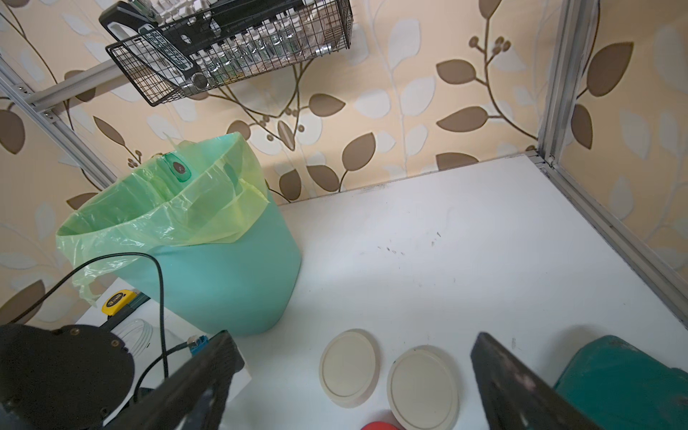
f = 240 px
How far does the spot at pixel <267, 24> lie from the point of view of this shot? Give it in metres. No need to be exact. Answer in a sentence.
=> The camera is separated from the spot at pixel <267, 24> by 0.34m.
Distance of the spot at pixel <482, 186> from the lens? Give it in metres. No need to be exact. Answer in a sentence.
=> Seen from the camera, the spot at pixel <482, 186> lies at a depth of 0.52m.
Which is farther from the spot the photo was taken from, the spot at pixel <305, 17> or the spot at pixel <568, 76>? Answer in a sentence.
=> Given the spot at pixel <305, 17> and the spot at pixel <568, 76>, the farther one from the lens is the spot at pixel <568, 76>.
